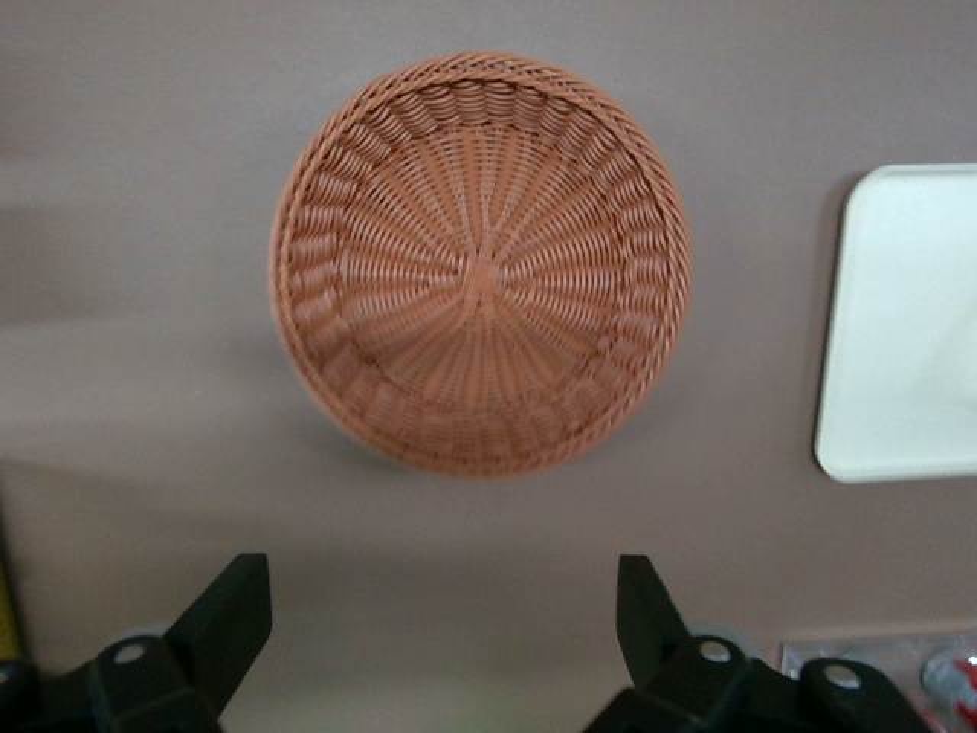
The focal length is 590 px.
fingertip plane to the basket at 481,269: 30.7 cm
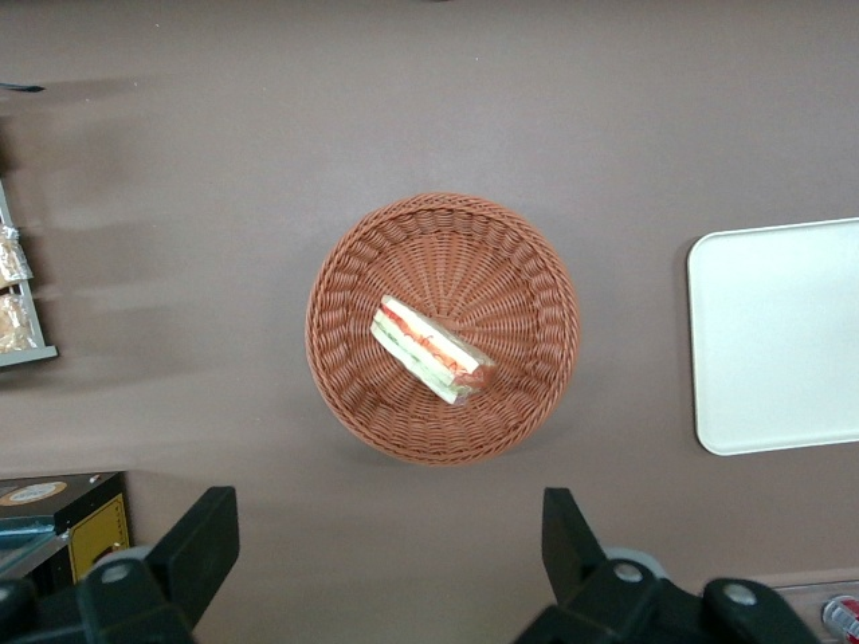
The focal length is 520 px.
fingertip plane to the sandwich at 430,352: 34.9 cm
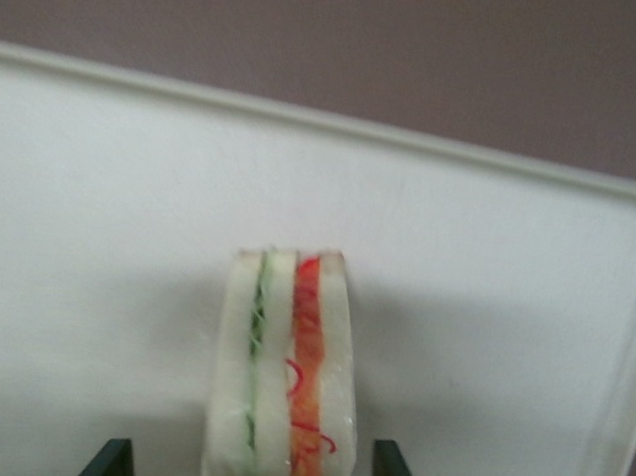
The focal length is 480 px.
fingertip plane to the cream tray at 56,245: 5.0 cm
